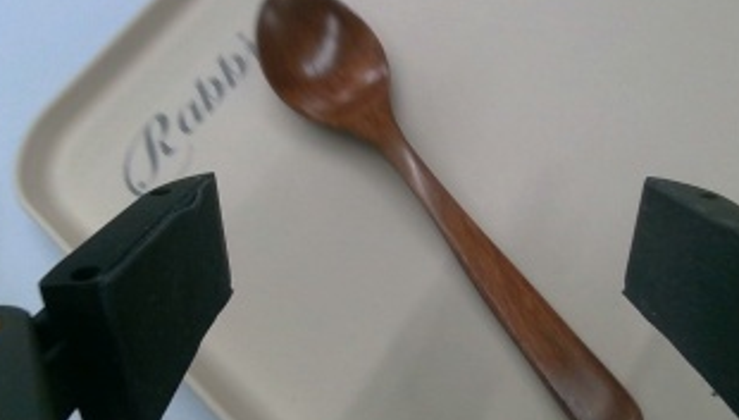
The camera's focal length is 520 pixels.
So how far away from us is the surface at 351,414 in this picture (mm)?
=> 146 mm
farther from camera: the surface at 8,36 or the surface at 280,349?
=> The surface at 8,36
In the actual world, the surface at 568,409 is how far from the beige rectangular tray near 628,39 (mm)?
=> 122 mm
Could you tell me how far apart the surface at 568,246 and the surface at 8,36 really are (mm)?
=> 288 mm
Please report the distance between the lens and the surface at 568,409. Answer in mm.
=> 129 mm
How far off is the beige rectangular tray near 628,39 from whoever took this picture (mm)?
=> 171 mm
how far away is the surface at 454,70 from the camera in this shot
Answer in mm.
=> 184 mm
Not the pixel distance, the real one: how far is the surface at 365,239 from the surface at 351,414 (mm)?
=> 53 mm
